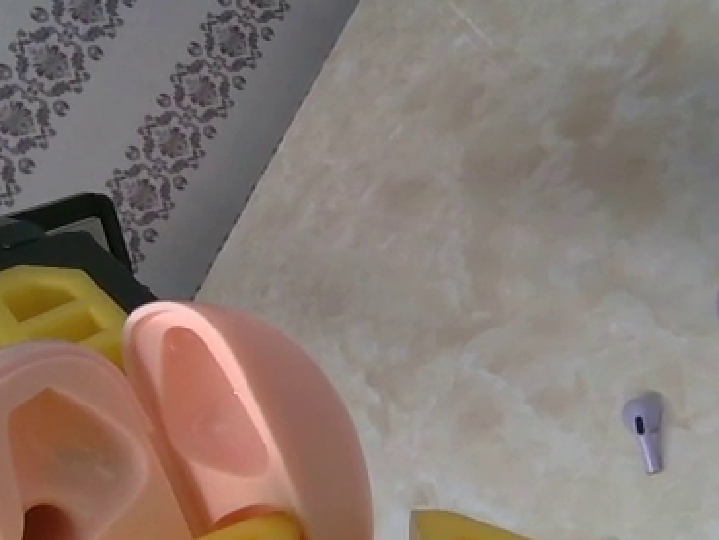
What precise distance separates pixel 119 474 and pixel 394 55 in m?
0.610

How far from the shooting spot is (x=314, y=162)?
2.207ft

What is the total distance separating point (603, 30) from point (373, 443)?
296 millimetres

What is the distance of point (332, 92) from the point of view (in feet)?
2.342

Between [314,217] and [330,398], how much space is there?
0.542m

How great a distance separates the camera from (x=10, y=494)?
0.265 feet

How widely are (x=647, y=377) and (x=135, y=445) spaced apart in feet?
1.010

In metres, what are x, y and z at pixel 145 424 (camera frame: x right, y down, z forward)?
(-0.026, 0.019, 0.093)

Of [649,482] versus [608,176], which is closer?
[649,482]

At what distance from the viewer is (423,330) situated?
47.4 cm

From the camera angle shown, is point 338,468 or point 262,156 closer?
point 338,468

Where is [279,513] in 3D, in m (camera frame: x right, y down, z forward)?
(-0.009, 0.028, 0.087)

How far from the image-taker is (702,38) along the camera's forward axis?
422 millimetres

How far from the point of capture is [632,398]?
0.353 meters

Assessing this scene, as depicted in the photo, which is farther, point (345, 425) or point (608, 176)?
point (608, 176)

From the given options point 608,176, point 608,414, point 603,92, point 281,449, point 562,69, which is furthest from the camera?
point 562,69

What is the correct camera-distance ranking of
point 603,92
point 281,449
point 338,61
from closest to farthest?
point 281,449
point 603,92
point 338,61

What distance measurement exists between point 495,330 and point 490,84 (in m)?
0.200

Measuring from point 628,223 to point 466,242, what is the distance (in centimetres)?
11.1

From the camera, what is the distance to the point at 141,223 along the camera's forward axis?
2.464 ft

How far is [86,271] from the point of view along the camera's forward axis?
140mm

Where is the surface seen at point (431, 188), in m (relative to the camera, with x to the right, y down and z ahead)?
(0.050, -0.057, 0.536)

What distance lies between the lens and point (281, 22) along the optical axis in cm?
79.7
